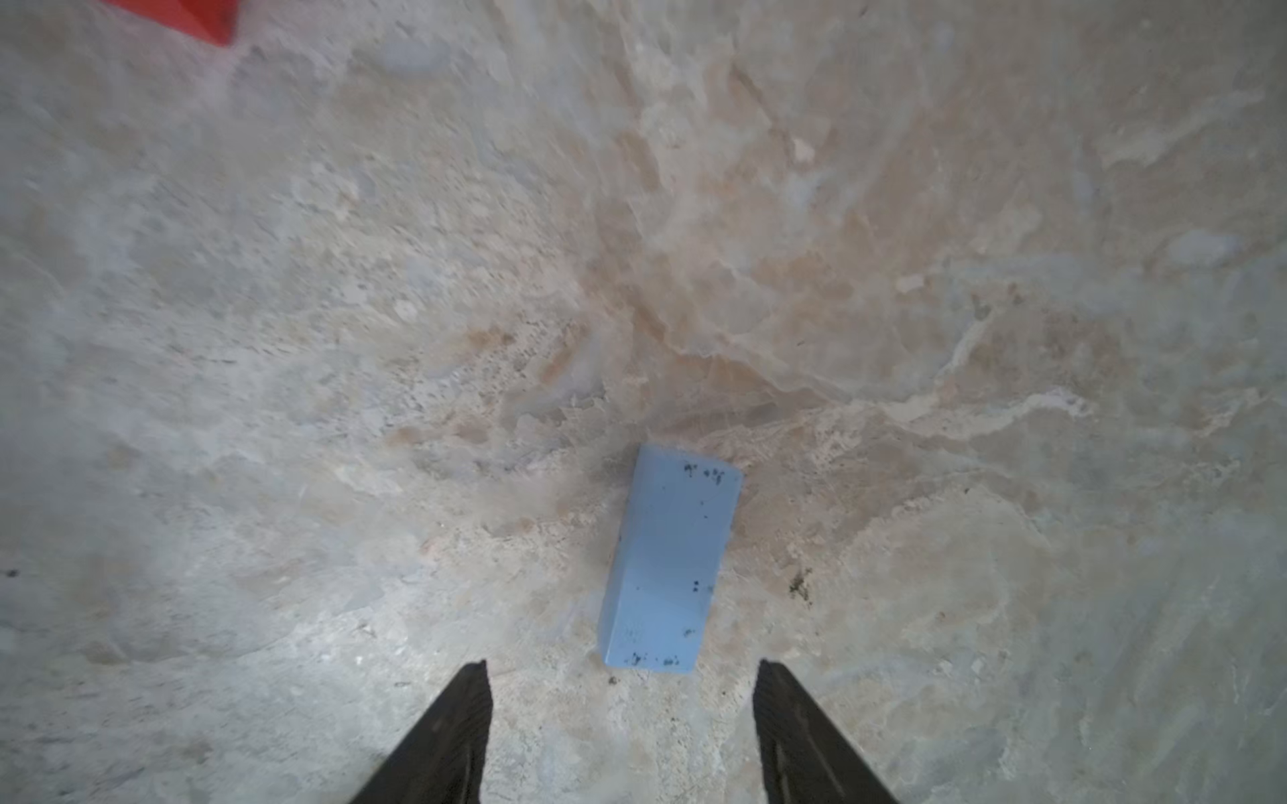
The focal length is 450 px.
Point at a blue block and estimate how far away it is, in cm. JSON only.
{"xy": [672, 540], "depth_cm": 13.0}
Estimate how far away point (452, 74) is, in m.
0.114
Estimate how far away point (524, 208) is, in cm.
12.2
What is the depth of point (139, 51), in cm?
10.1
